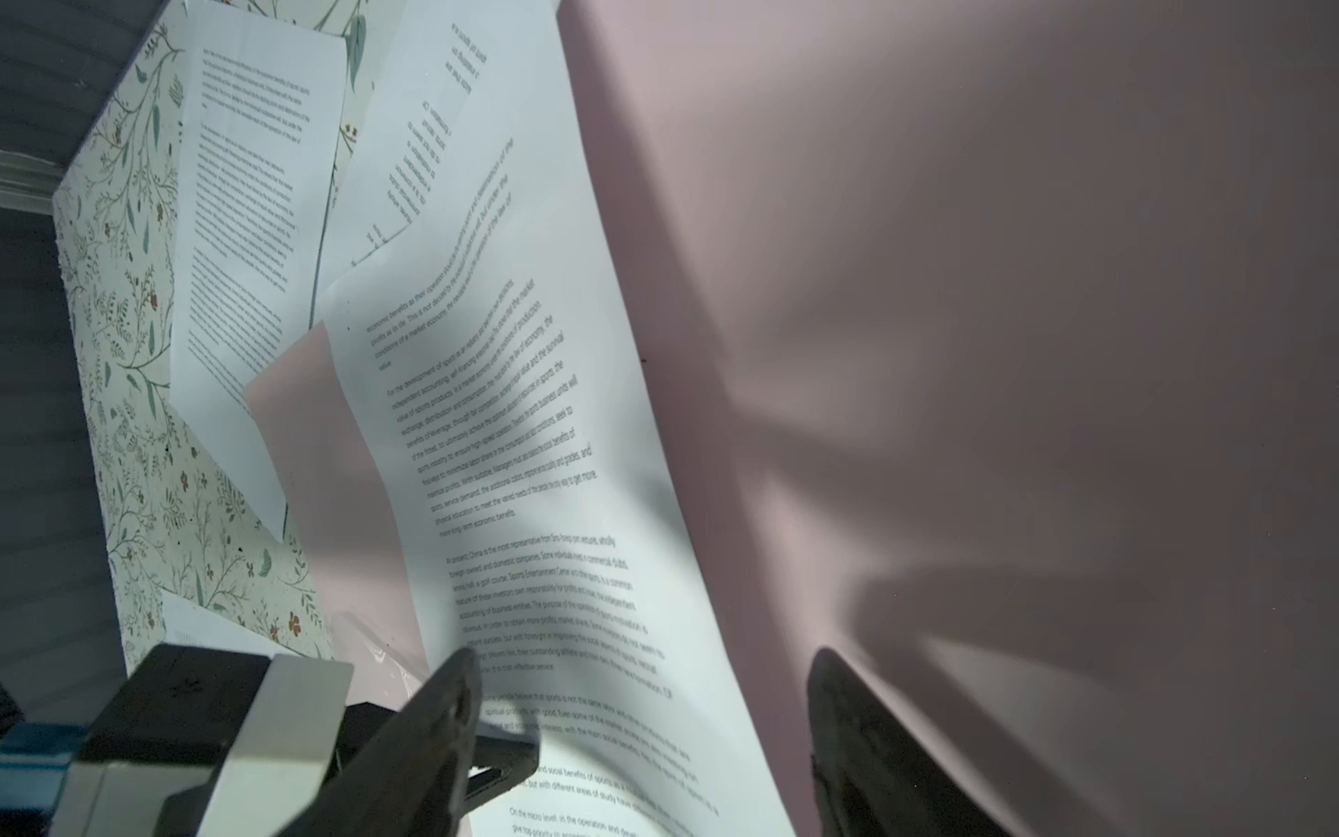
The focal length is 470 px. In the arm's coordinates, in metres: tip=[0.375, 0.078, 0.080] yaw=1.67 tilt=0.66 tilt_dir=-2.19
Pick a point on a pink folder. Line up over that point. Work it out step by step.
Pink folder: pixel (1015, 290)
Where the gripper would land: (749, 561)
Gap right in the picture: about 0.067 m
Gap up in the picture: about 0.075 m
Picture right, in the arm's axes = (cos(yaw), sin(yaw)) = (cos(1.67), sin(1.67)) = (-0.099, 0.995)
Picture up, in the arm's axes = (-sin(yaw), cos(yaw)) = (-0.995, -0.099)
Move = gap right * picture right + gap up * picture up = 0.067 * (-0.099, 0.995) + 0.075 * (-0.995, -0.099) = (-0.081, 0.059) m
New position = tip + move = (0.375, 0.078) + (-0.081, 0.059) = (0.294, 0.137) m
Distance to move = sqrt((-0.081)^2 + 0.059^2) = 0.100 m
Lined up already (within 0.02 m)? 0.100 >= 0.02, so no
